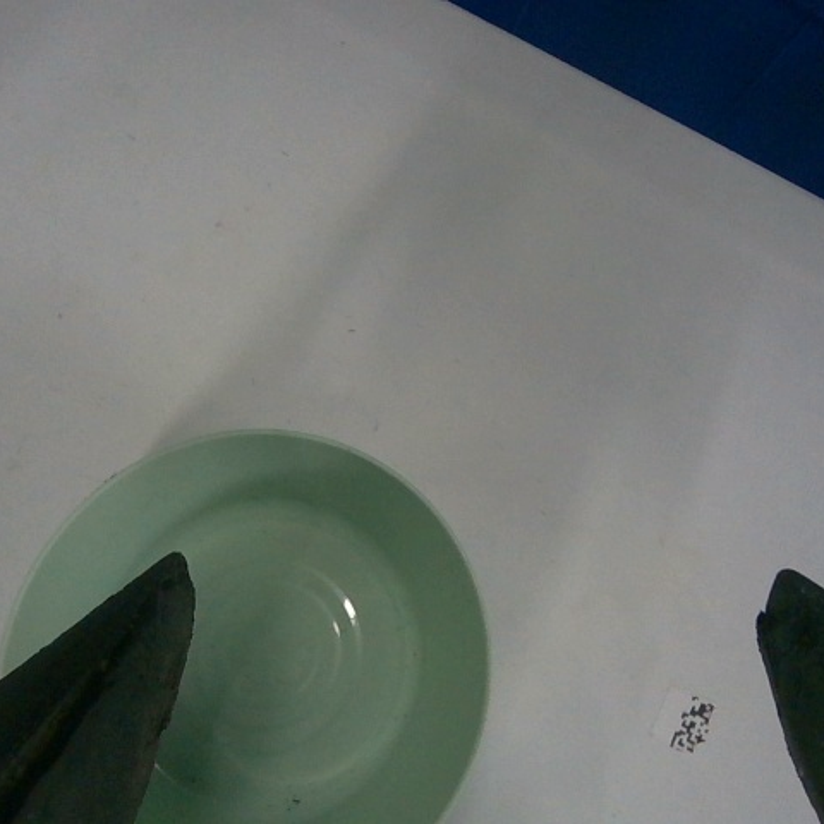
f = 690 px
<question>right of the claw: the small round pale mint-green bowl located at (260, 627)? (yes/no)</question>
<answer>No</answer>
<question>What's the along-axis gap between the gripper tips and the small round pale mint-green bowl located at (260, 627)? Tell me briefly.</question>
<answer>Estimated 0.074 meters.</answer>
<question>Give the vertical distance between the gripper's pointing direction and the small round pale mint-green bowl located at (260, 627) in the hand-mounted camera view. Tell me briefly.</question>
<answer>Target offset 0.089 meters down.</answer>
